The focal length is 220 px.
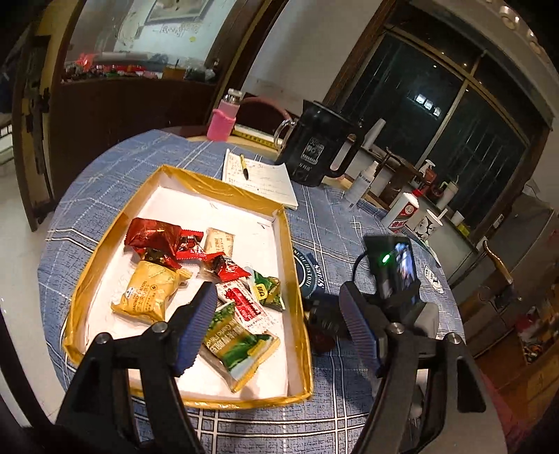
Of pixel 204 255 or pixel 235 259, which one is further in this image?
pixel 235 259

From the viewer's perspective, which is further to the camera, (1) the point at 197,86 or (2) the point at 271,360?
(1) the point at 197,86

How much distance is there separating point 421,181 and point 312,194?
1.311 metres

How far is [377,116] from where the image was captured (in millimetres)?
1439

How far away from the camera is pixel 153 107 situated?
3.343 feet

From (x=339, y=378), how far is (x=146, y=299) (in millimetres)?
236

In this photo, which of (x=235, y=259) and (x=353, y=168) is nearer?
(x=235, y=259)

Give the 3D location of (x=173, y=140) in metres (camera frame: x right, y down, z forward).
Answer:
(-0.285, -0.245, 0.507)

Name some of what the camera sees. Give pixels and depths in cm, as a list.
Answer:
- red candy (229, 269): 23.3 cm
- dark red bag (154, 238): 21.7 cm
- black kettle (318, 147): 54.5 cm
- gold-rimmed white tray (224, 185): 35.0 cm
- pen (245, 171): 49.3 cm
- pink bottle (222, 119): 61.1 cm

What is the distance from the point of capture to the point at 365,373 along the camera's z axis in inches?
9.09

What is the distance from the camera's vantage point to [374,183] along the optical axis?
5.066 feet

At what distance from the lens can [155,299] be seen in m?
0.162

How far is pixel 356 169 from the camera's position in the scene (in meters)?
1.615

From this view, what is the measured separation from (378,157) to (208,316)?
1729 mm

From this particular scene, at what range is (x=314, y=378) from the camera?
0.203 m

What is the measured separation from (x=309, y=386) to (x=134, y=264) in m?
0.226

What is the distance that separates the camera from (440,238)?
1447 mm

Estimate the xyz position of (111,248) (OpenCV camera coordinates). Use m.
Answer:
(-0.186, 0.021, 0.188)
